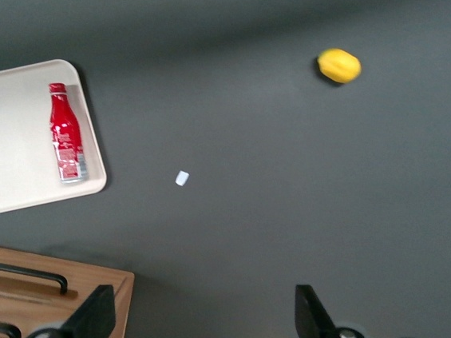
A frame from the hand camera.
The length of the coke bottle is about 19.0cm.
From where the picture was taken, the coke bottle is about 58.6cm away.
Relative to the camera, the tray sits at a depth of 62.5cm.
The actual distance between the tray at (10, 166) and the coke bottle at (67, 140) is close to 15.0cm.
